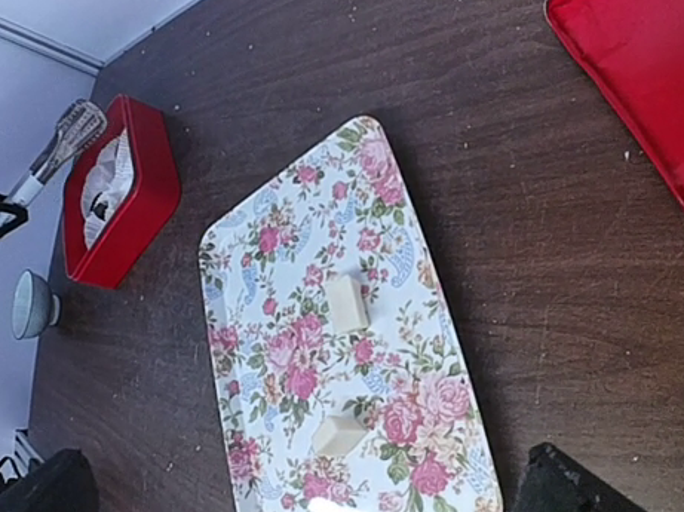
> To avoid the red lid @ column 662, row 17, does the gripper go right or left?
left
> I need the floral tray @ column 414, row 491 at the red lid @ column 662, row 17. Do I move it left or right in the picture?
right
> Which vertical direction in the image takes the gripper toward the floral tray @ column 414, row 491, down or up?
down
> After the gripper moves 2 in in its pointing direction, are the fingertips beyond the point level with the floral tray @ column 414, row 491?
no
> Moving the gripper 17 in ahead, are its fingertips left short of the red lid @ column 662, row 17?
no
